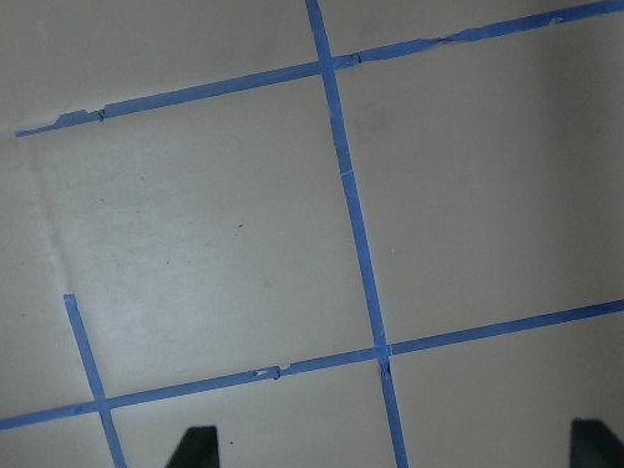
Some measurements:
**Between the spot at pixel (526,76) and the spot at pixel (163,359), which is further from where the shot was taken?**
The spot at pixel (163,359)

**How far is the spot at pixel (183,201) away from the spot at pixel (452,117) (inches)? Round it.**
9 in

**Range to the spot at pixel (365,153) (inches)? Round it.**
18 in

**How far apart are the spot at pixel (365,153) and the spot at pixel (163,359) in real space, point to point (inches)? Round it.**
10 in

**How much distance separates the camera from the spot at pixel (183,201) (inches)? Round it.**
19 in

